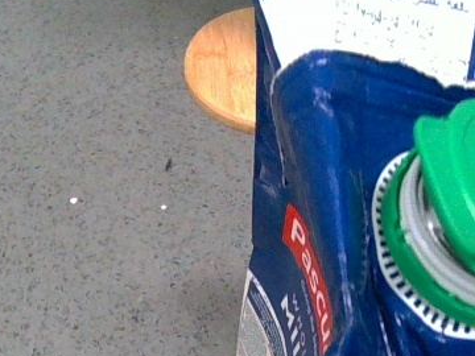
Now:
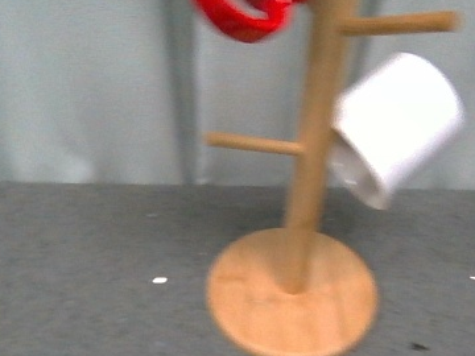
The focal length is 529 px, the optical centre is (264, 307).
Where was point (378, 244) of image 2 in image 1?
hidden
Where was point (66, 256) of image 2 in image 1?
[24, 44]
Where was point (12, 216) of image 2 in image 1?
out of view
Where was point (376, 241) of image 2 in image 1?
hidden
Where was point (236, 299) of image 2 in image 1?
[216, 74]
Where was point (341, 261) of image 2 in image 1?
hidden
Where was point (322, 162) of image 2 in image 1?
out of view
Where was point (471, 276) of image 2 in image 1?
hidden
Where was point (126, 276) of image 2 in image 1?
[93, 60]
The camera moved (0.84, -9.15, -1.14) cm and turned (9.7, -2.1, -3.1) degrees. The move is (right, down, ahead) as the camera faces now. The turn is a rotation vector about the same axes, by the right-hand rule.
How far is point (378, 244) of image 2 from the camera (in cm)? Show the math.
In image 1: hidden, so can't triangulate
Estimated depth ≈ 45.2 cm
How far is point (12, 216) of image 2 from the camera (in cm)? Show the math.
In image 1: out of view, so can't triangulate
Estimated depth ≈ 44.8 cm
